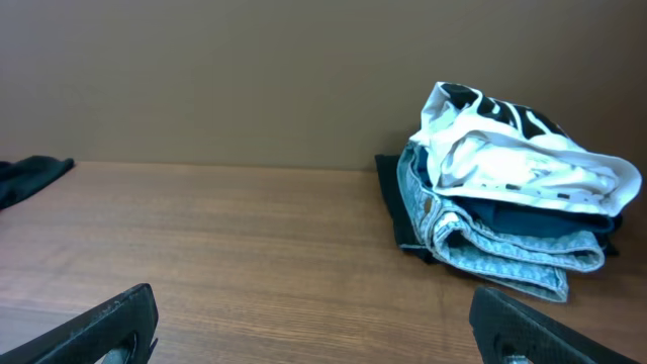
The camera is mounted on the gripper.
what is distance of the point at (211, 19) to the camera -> It's roughly 21.3 inches from the lens.
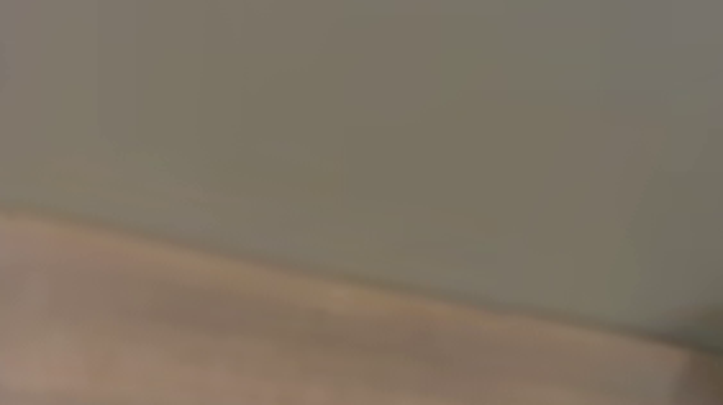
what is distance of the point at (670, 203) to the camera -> It's roughly 25.4 inches from the lens.
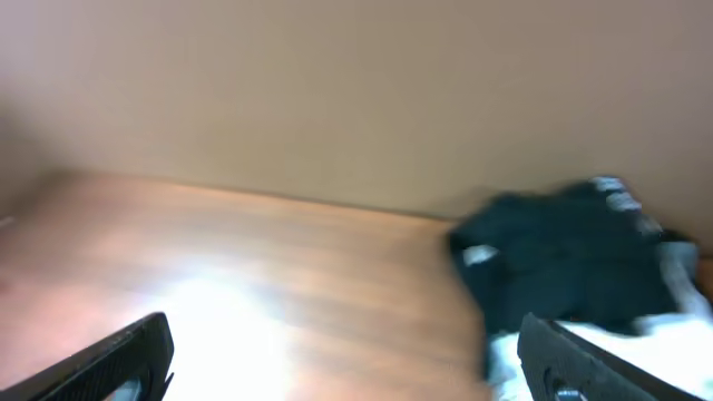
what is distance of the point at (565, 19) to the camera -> It's roughly 12.5 inches from the lens.
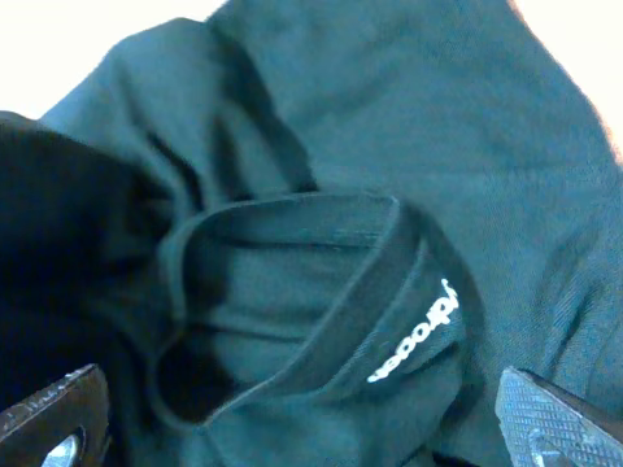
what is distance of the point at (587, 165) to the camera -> It's roughly 5.7 inches from the lens.
